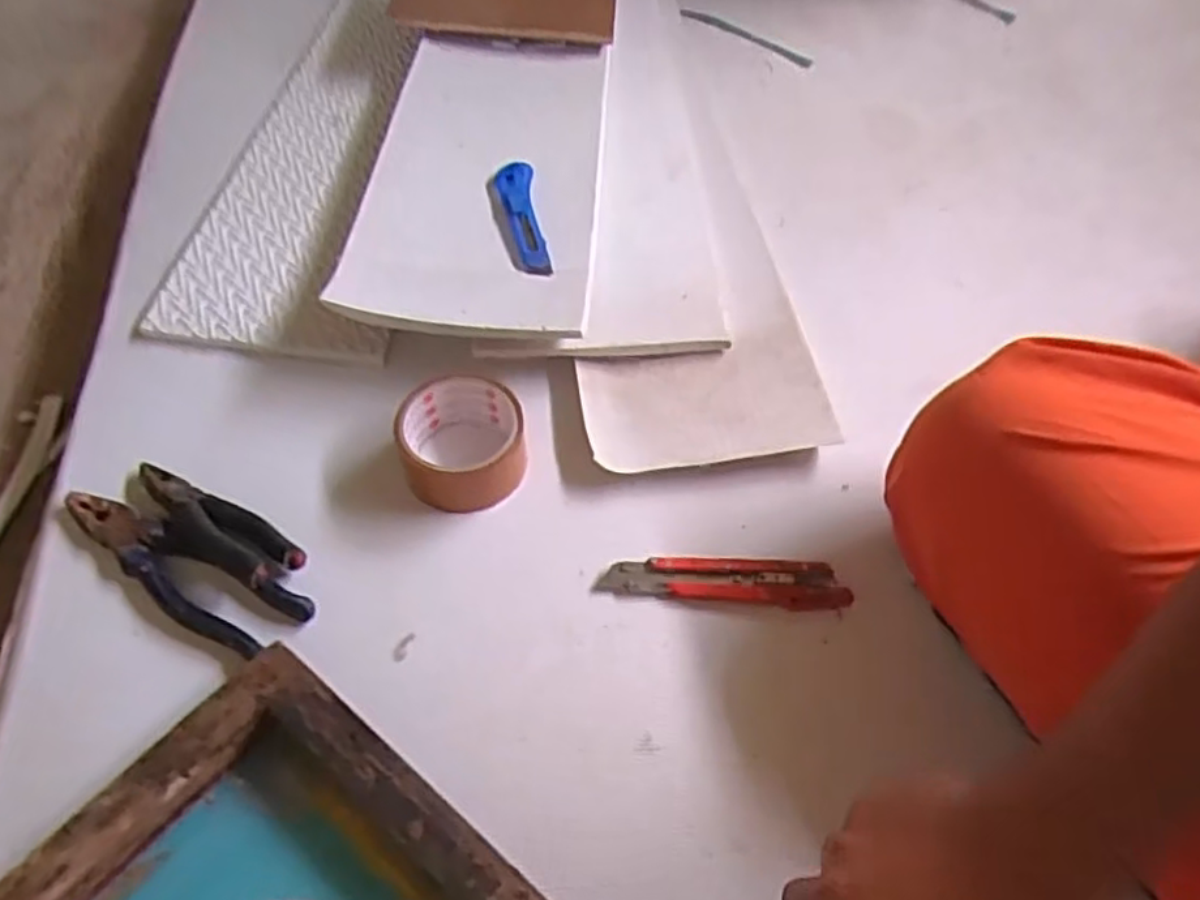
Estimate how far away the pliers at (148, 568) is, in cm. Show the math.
Edge pixels: (83, 492), (252, 660)
Actual size across the line of sight ≈ 15.7 cm
Apparent size = sqrt((252 - 83)^2 + (660 - 492)^2) = 238 px
Focal length ≈ 850 px
Distance from the camera = focal length * actual size / apparent size = 850 * 15.7 / 238 = 56.1 cm
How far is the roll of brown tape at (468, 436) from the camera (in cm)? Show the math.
Edge pixels: (460, 375), (460, 513)
Actual size across the line of sight ≈ 9.8 cm
Apparent size = 513 - 375 = 138 px
Distance from the camera = focal length * actual size / apparent size = 850 * 9.8 / 138 = 60.4 cm
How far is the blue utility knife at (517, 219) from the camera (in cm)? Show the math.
Edge pixels: (510, 162), (532, 275)
Actual size across the line of sight ≈ 9.6 cm
Apparent size = sqrt((532 - 510)^2 + (275 - 162)^2) = 115 px
Distance from the camera = focal length * actual size / apparent size = 850 * 9.6 / 115 = 71.0 cm
